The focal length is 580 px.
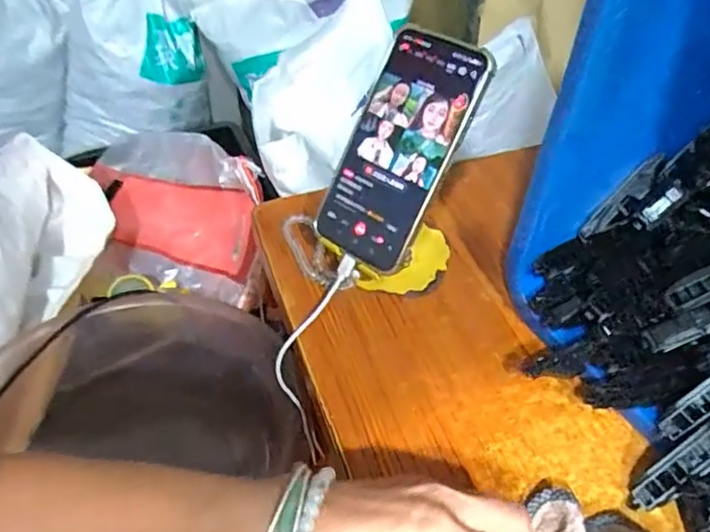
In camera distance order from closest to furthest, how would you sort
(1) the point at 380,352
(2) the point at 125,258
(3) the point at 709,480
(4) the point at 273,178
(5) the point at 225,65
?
(3) the point at 709,480 < (1) the point at 380,352 < (4) the point at 273,178 < (2) the point at 125,258 < (5) the point at 225,65

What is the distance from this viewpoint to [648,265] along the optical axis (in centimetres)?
41.9

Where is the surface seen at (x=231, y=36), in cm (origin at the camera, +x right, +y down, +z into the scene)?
(-21.9, -40.5, 102.9)

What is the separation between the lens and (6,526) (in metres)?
0.286

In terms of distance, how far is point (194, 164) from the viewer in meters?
0.924

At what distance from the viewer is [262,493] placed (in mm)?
301

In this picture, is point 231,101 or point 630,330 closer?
point 630,330

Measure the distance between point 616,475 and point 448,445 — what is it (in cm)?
10.7

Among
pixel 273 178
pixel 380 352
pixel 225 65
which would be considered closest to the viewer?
pixel 380 352

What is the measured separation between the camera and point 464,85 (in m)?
0.400

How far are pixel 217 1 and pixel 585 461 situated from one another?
982 mm

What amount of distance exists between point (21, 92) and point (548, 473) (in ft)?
3.827

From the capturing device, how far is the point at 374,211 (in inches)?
17.04

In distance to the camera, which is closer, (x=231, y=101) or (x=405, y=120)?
(x=405, y=120)

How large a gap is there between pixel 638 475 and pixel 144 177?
0.854m

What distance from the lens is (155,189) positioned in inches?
38.33

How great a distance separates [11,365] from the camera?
0.615 meters

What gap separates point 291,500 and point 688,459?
0.787 feet

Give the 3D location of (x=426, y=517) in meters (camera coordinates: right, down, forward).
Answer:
(0.033, 0.118, 0.272)

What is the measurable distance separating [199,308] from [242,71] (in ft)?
1.752

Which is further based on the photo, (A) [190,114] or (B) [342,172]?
(A) [190,114]

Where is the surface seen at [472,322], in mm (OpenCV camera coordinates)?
(91, 43, 451)

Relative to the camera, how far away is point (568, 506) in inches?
13.00
